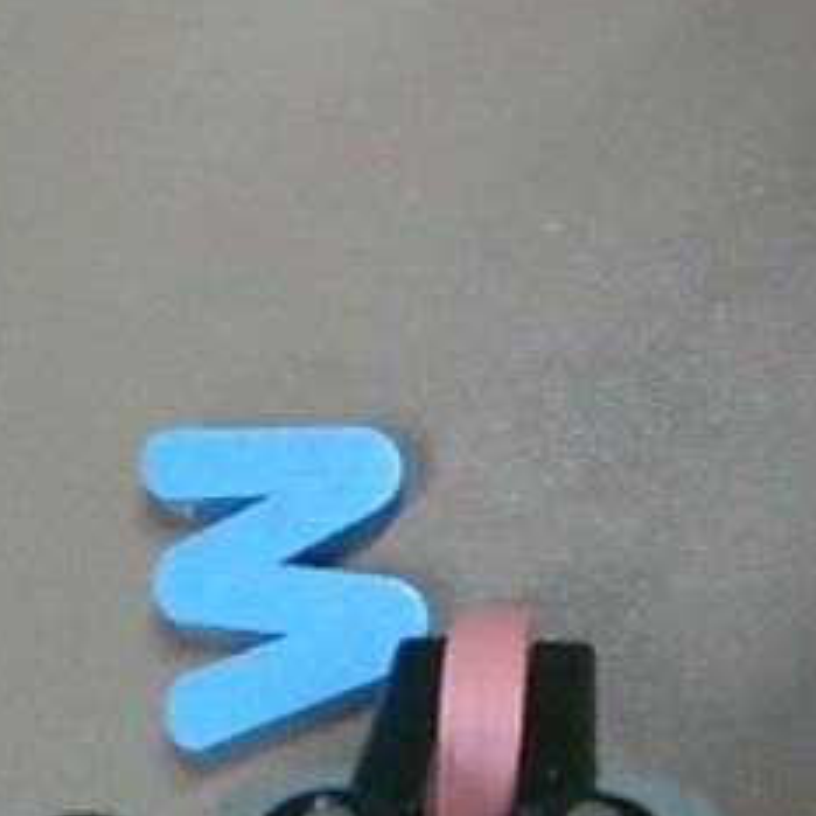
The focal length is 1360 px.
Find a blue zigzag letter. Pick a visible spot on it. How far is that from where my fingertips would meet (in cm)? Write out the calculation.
Where the fingertips would meet: at (493, 766), depth: about 16.4 cm
Blue zigzag letter: at (292, 499), depth: about 16.4 cm
Forward = object depth - fingertip depth = 16.4 - 16.4 = 0.0 cm
Right of the fingertips: about -2.4 cm
Down from the fingertips: about -3.3 cm
Straight-line distance = sqrt(forward^2 + right^2 + down^2) = sqrt(0.0^2 + (-2.4)^2 + (-3.3)^2) = 4.1 cm
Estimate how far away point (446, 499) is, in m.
0.173
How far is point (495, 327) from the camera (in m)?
0.183
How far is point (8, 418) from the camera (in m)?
0.173
